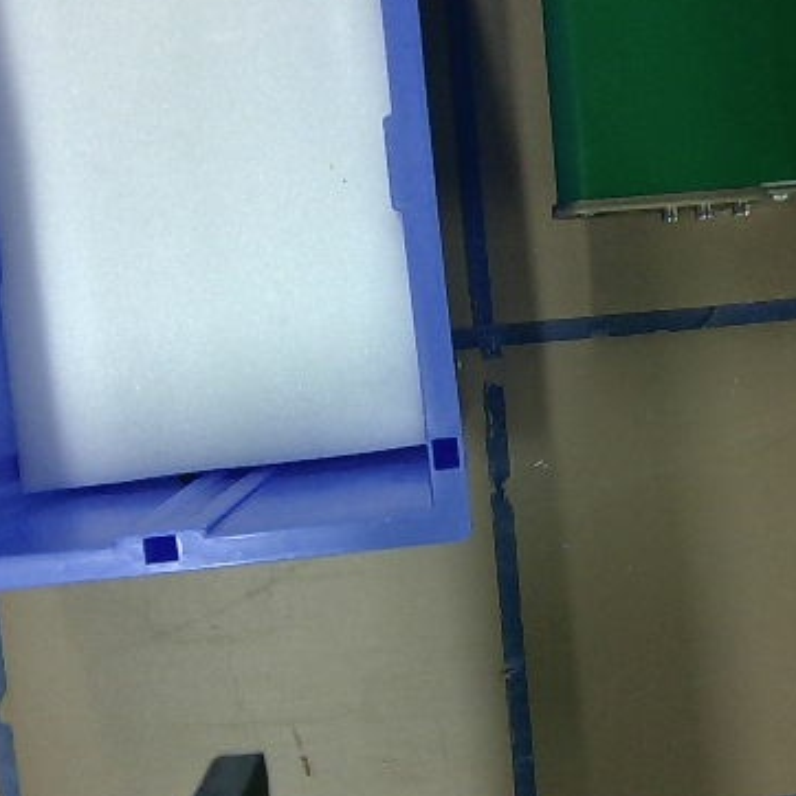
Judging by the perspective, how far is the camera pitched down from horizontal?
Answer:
84°
